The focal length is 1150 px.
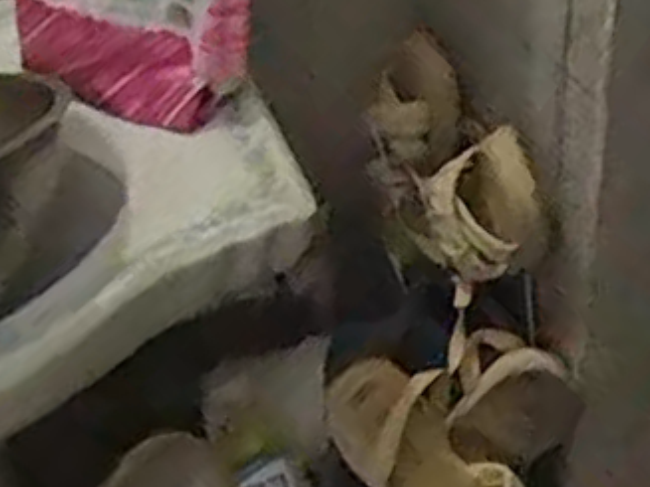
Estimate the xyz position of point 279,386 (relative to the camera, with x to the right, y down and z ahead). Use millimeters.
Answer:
(-39, 125, 1045)

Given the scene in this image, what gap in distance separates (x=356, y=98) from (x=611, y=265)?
289 millimetres

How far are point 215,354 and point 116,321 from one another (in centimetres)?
44.4

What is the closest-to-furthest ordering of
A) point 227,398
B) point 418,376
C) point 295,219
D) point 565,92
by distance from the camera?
point 295,219 → point 565,92 → point 418,376 → point 227,398

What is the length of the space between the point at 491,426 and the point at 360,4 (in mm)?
382

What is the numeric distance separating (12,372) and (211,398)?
38.1cm

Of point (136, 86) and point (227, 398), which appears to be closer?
point (136, 86)

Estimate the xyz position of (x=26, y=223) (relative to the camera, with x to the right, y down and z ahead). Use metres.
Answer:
(-0.179, -0.013, 0.721)

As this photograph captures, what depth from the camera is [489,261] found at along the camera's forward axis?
36.15 inches

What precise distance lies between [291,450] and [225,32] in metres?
0.41

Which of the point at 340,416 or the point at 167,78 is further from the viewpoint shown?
the point at 340,416

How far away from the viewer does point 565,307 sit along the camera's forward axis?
0.95 meters

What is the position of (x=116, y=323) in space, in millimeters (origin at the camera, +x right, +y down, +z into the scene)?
(-123, 46, 709)

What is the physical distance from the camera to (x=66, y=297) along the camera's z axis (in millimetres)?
695

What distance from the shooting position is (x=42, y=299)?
2.270 ft

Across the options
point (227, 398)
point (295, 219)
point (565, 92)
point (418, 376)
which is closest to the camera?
point (295, 219)

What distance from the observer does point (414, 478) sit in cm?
97.0

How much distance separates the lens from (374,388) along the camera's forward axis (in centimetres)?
96.7

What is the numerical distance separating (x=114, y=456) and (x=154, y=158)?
398mm

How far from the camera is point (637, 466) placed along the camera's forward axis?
1048 mm

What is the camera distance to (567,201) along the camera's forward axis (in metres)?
0.89

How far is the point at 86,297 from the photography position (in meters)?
0.70
